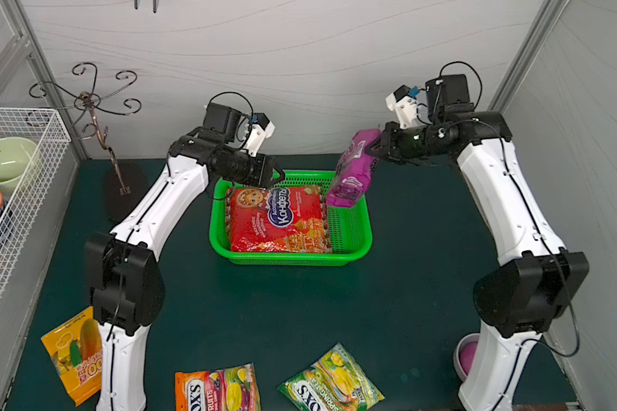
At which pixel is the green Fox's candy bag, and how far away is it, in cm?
(330, 392), 78.9 cm
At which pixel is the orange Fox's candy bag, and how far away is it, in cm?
(210, 402), 78.0 cm
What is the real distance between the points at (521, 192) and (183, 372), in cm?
68.3
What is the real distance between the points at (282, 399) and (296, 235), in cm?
34.8
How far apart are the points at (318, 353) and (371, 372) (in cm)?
11.2
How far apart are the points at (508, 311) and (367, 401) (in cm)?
37.7
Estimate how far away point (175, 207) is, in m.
0.600
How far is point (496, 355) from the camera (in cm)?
58.0
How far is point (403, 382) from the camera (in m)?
0.825
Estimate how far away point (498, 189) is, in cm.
54.9
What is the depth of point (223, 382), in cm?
80.0
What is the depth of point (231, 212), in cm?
101.7
